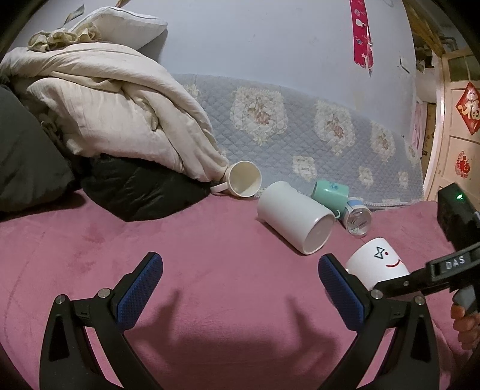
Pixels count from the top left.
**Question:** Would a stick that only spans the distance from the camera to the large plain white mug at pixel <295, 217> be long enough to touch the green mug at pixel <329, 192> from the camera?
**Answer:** No.

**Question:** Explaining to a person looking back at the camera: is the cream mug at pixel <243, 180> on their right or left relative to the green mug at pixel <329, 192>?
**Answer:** Right.

